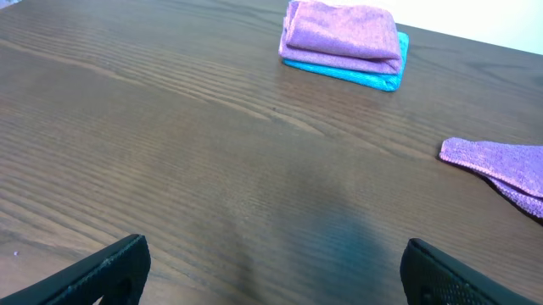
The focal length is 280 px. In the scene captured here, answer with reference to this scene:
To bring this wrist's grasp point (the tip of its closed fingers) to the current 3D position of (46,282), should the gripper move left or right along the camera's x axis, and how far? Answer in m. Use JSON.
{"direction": "left", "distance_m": 0.050}

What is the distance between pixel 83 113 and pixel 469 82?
1.655ft

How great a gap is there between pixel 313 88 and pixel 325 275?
23.1 centimetres

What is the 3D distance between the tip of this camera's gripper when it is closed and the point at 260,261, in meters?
0.123

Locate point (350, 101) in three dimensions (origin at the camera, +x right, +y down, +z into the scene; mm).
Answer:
(96, -65, 344)

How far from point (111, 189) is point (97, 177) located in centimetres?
2.0

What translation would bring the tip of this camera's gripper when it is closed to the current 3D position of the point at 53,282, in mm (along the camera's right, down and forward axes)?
(-48, -5, -34)

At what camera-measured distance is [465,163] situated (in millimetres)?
285

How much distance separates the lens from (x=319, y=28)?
0.337 m

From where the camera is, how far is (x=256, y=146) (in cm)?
28.4

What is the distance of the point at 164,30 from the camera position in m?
0.421

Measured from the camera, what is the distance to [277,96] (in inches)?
13.34

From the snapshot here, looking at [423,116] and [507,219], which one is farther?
[423,116]

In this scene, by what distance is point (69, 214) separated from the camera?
21.9 cm

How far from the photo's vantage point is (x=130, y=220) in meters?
0.220

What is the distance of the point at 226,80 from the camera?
1.156 feet

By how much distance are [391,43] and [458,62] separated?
183mm

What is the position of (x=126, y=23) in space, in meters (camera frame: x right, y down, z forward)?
(-0.230, -0.204, 0.428)

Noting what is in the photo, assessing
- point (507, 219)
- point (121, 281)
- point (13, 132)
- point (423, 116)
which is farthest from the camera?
point (423, 116)

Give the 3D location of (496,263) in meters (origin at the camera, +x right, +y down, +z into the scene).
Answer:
(0.181, 0.090, 0.221)

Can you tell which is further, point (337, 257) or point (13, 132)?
point (13, 132)

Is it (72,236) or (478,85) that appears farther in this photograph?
(478,85)

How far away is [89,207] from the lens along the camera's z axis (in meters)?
0.225

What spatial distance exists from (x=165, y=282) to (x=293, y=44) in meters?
0.285

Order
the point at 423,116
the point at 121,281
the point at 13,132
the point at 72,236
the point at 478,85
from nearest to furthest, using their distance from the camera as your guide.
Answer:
1. the point at 121,281
2. the point at 72,236
3. the point at 13,132
4. the point at 423,116
5. the point at 478,85

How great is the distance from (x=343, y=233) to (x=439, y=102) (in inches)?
9.70

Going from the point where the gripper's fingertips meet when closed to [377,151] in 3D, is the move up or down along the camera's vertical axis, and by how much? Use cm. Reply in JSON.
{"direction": "up", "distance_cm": 3.6}
